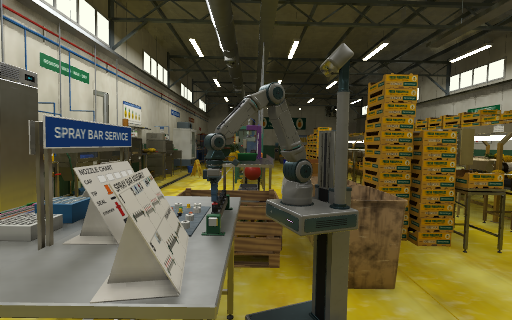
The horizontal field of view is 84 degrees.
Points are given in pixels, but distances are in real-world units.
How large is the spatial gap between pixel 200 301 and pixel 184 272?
160 mm

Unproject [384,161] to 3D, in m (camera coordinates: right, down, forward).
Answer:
(1.594, 0.019, 3.521)

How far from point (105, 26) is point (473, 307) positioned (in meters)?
7.974

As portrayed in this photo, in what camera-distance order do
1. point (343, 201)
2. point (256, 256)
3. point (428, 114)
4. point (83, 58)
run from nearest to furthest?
point (343, 201), point (256, 256), point (83, 58), point (428, 114)

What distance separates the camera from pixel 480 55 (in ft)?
32.661

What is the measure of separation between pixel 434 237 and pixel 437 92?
11219 millimetres

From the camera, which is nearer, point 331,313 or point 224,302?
point 331,313

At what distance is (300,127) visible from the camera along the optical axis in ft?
71.298

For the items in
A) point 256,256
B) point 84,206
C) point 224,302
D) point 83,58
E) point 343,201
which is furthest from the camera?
point 83,58

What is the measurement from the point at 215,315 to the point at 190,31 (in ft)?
32.422

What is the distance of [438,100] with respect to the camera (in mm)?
12101

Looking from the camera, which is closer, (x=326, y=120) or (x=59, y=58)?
(x=59, y=58)

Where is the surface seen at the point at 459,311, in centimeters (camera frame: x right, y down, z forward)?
(146.8, 109.3, 204.8)

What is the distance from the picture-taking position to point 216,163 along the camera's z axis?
110.4 centimetres

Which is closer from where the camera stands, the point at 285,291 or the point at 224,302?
the point at 224,302

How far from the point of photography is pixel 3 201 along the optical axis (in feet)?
9.951

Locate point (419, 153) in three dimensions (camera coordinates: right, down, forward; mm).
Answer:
(1955, -78, 3394)

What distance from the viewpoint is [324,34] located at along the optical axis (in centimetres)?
923.8

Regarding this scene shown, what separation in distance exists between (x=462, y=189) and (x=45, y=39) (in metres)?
6.393

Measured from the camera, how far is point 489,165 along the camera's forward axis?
4.619 m

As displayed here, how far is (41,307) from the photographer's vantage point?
24.40 inches

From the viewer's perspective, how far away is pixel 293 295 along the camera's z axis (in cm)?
222.6

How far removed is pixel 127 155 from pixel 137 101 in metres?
7.719
